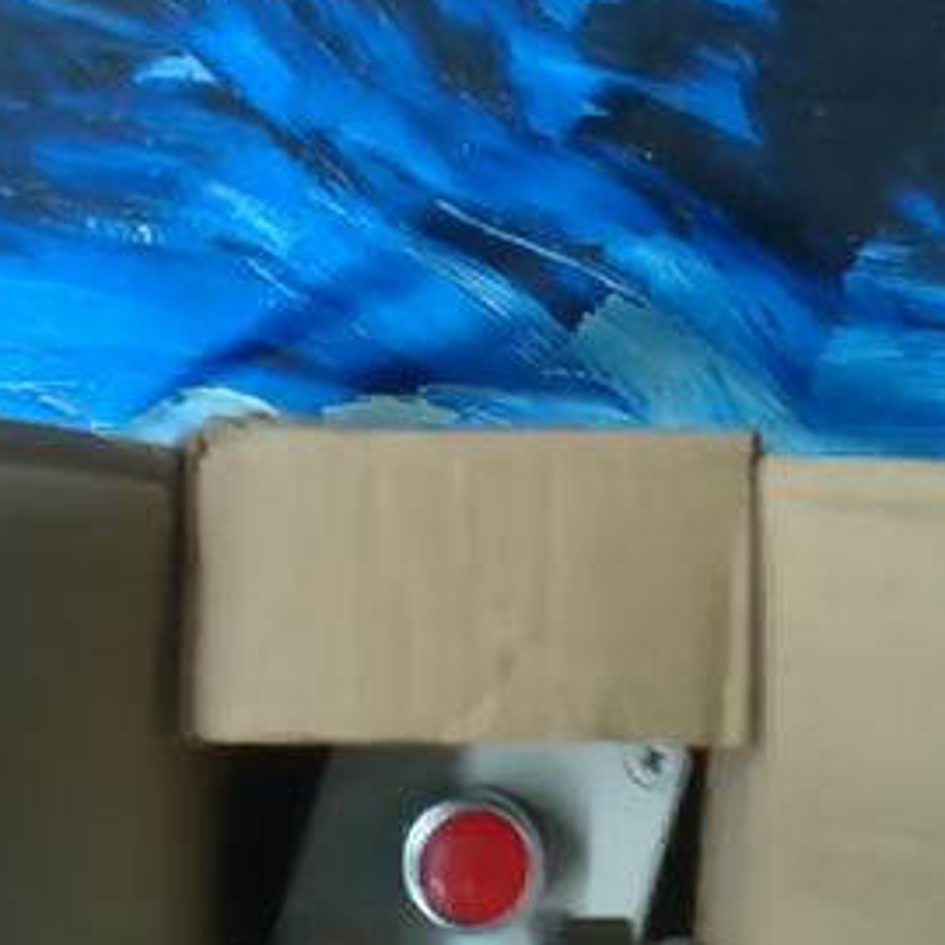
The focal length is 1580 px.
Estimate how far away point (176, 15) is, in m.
0.43
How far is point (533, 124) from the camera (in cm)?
42.2
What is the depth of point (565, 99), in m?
0.42
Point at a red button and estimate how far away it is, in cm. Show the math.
Position in the image: (477, 859)
Edge pixels: (474, 806), (474, 925)
Size in pixels = 925 - 806 = 119 px
Real size ≈ 2.4 cm
Depth = focal length * real size / size in pixels = 1580 * 2.4 / 119 = 31.9 cm
